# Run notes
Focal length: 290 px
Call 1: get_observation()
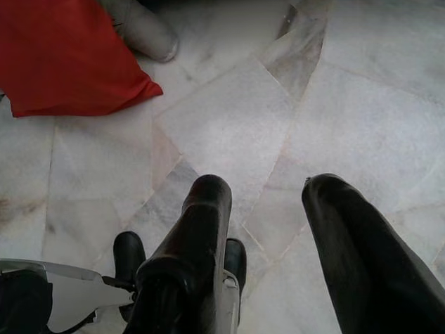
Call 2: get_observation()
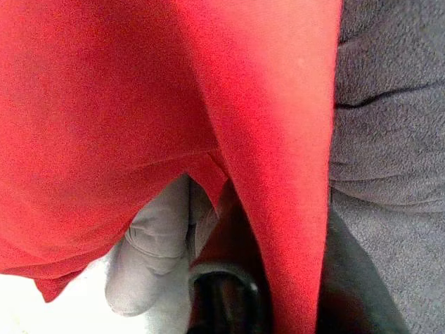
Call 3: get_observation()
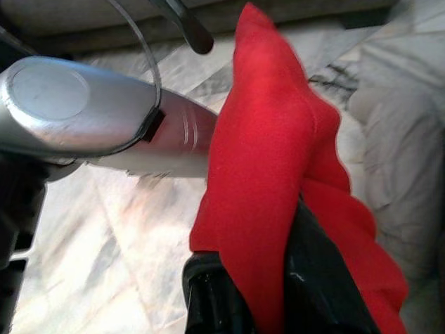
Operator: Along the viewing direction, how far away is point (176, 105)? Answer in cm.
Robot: Depth: 27.5 cm.
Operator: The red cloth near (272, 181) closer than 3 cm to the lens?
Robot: nope
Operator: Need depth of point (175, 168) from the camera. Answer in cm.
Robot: I'd say 29.7 cm.
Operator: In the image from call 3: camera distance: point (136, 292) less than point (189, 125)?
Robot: nope
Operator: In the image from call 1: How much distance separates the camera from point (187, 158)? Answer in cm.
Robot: About 68.3 cm from the camera.
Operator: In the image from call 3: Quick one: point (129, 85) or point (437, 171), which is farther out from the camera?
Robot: Point (437, 171) is the more distant one.
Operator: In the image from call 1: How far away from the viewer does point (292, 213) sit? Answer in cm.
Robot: The camera is 63.5 cm from point (292, 213).
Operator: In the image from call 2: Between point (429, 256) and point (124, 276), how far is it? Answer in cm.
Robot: My estimate is 34.9 cm.
